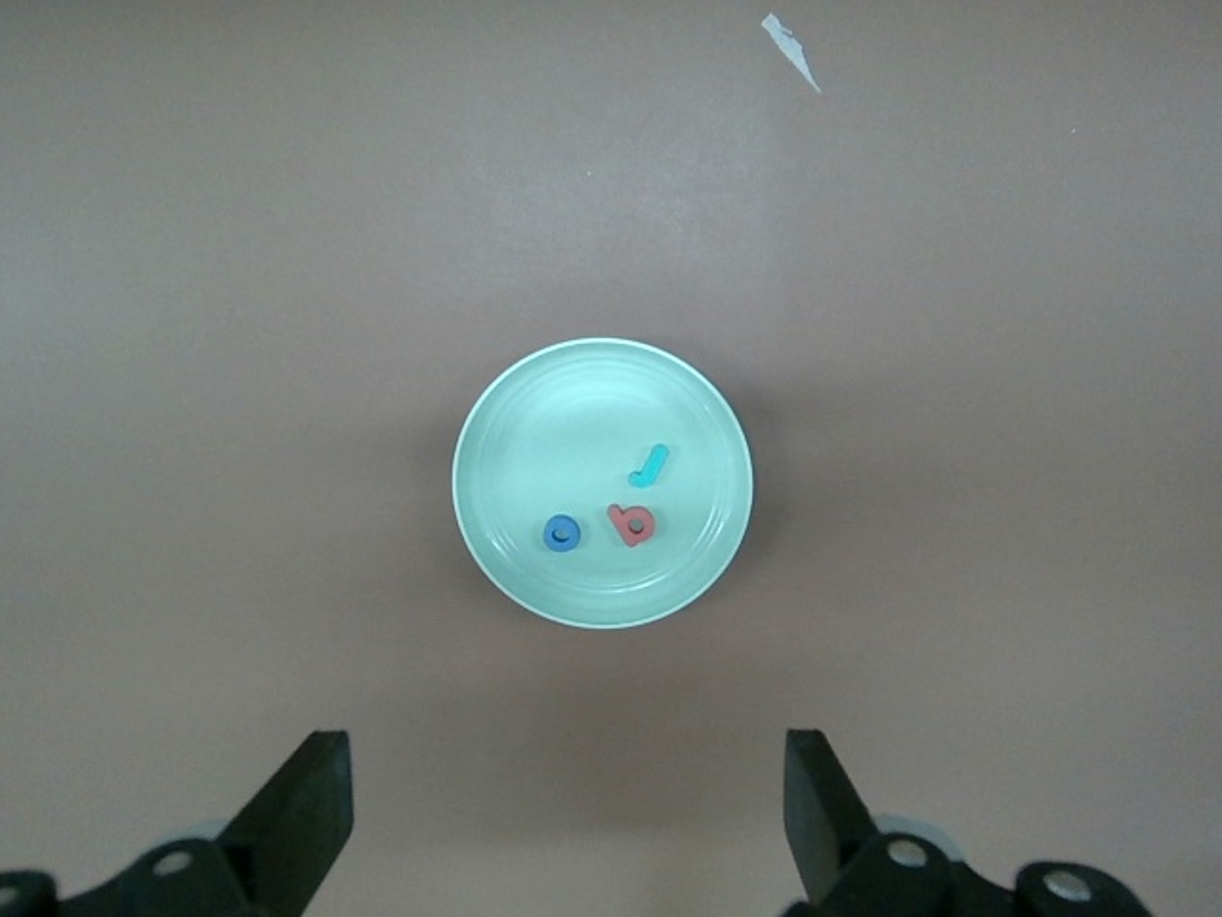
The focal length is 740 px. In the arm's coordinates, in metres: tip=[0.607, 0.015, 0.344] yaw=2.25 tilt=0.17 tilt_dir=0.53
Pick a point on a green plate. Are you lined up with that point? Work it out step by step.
Green plate: at (604, 459)
Spot straight below the gripper: (613, 428)
Error right in the picture ≈ -0.007 m
Error up in the picture ≈ -0.021 m
Picture right, in the arm's axes = (cos(yaw), sin(yaw)) = (cos(2.25), sin(2.25)) = (-0.628, 0.778)
Picture up, in the arm's axes = (-sin(yaw), cos(yaw)) = (-0.778, -0.628)
Move = error right × picture right + error up × picture up = -0.007 × (-0.628, 0.778) + (-0.021) × (-0.778, -0.628) = (0.021, 0.008) m
Target = tip + move = (0.607, 0.015) + (0.021, 0.008) = (0.628, 0.023) m
Length of the move = √(0.021² + 0.008²) = 0.022 m
Lined up (within 0.02 m)? 0.022 ≥ 0.02, so no
